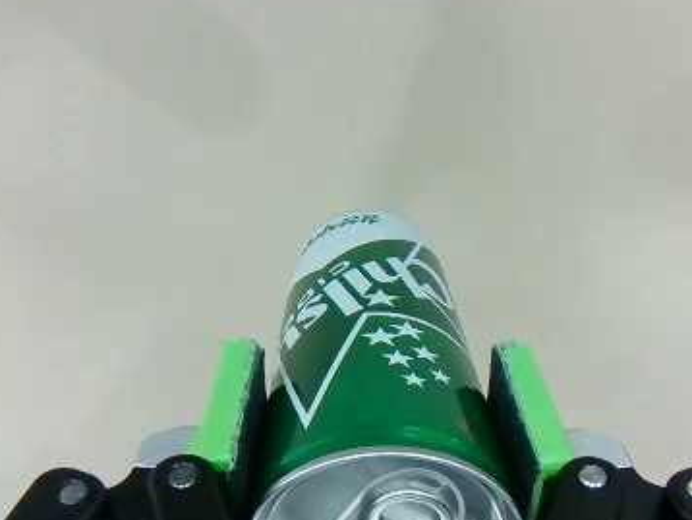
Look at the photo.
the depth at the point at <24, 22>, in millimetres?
About 332 mm.
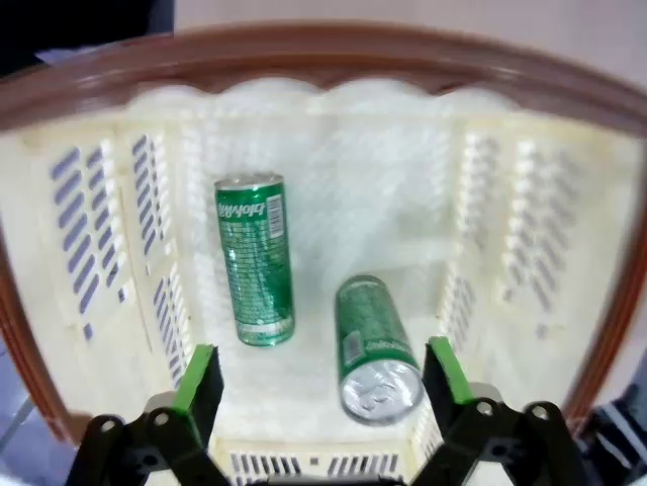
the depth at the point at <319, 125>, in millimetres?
About 272 mm.
